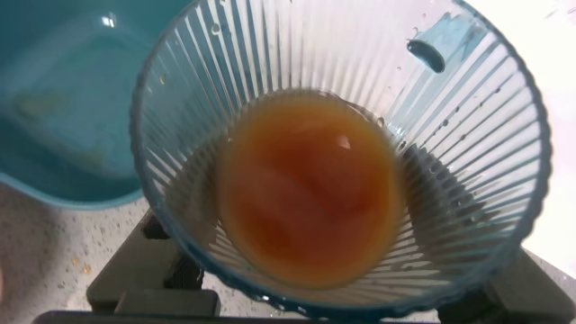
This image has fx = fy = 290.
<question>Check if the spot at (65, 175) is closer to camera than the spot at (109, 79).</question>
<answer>Yep</answer>
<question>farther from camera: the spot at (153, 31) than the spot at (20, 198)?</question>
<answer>Yep</answer>
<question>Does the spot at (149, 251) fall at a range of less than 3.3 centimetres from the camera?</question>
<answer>Nope</answer>
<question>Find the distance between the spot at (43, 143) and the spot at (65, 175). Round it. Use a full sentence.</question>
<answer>The estimated distance from the spot at (65, 175) to the spot at (43, 143) is 5 centimetres.</answer>
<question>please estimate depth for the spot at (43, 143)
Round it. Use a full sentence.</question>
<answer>Measured from the camera, the spot at (43, 143) is 26 centimetres away.</answer>
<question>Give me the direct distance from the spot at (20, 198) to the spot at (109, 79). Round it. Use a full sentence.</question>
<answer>The 3D distance between the spot at (20, 198) and the spot at (109, 79) comes to 13 centimetres.</answer>
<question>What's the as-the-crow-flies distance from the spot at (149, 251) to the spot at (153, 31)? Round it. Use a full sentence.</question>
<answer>The actual distance between the spot at (149, 251) and the spot at (153, 31) is close to 30 centimetres.</answer>
